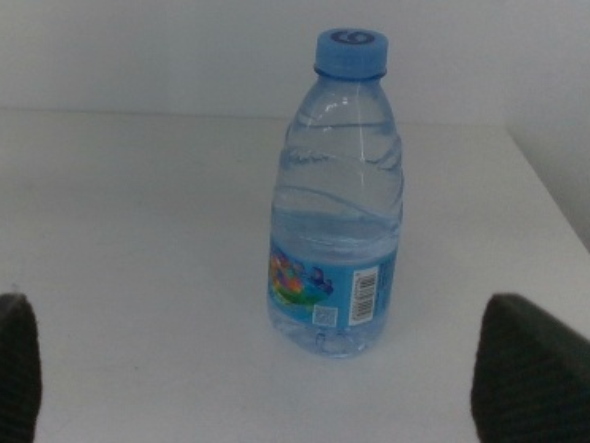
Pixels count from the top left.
How wide do my fingers need to spread to hold the bottle at <340, 205>?
=> 2.5 in
What would a ruler say the bottle at <340, 205> is, lengthwise?
=> 6.6 in
What is the depth value of the bottle at <340, 205>?
=> 13.5 in
